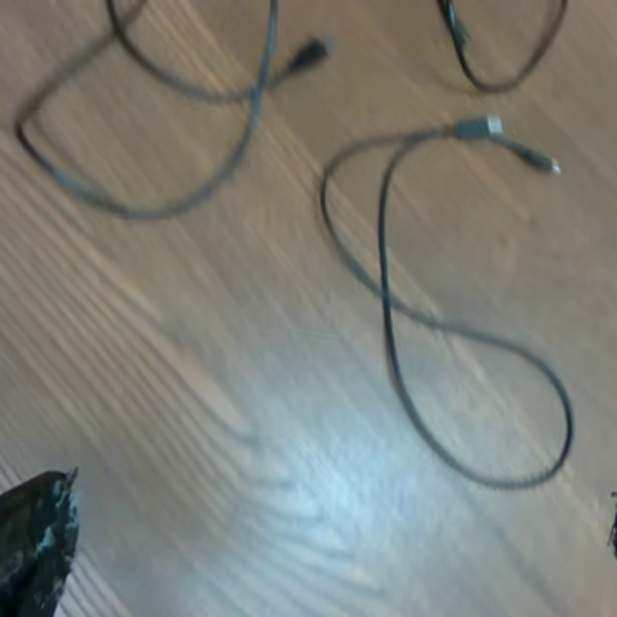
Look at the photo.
the small plug located at (311,53) lateral offset from the jaws:
Left 3.4 cm.
gripper approach distance the small plug located at (311,53):
41.9 cm.
the small plug located at (311,53) up/down from approach axis (gripper frame):
Up 6.0 cm.
